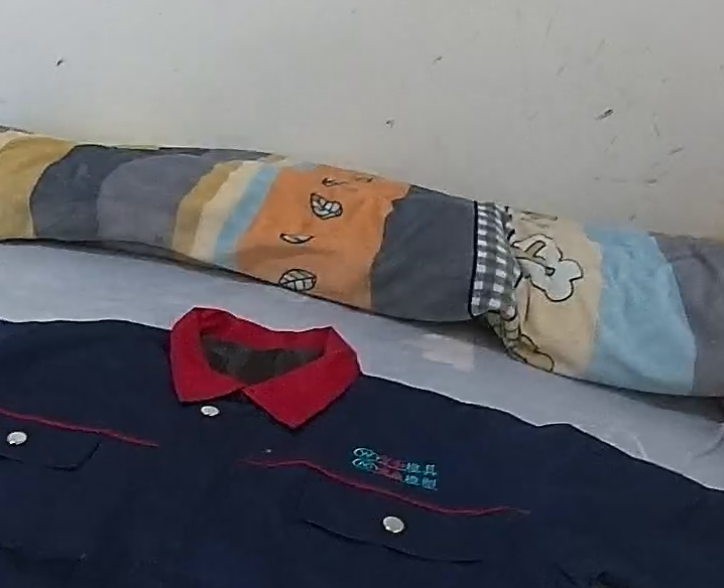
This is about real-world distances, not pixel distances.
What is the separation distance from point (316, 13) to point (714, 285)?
0.933m

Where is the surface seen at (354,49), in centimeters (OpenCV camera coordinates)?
(-0.6, -52.4, 124.1)

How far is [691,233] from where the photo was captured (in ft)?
4.310

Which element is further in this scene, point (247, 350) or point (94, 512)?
point (247, 350)

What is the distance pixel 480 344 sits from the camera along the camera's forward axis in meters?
0.746

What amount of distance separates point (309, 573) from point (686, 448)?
0.461 m

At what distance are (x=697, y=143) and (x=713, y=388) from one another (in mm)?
821

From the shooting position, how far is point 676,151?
126.7cm

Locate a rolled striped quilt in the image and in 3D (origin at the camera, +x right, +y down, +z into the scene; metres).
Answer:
(293, 254), at (-0.083, -0.050, 0.765)

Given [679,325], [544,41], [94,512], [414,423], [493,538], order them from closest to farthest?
[94,512] → [493,538] → [414,423] → [679,325] → [544,41]

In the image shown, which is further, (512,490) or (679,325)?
(679,325)

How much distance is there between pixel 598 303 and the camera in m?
0.726

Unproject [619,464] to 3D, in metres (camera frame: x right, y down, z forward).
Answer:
(0.213, 0.128, 0.459)

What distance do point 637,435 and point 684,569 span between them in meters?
0.228

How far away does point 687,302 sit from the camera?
715 millimetres

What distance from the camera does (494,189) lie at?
1.313 m

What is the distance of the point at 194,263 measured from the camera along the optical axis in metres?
0.803

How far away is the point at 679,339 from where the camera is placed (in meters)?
0.690
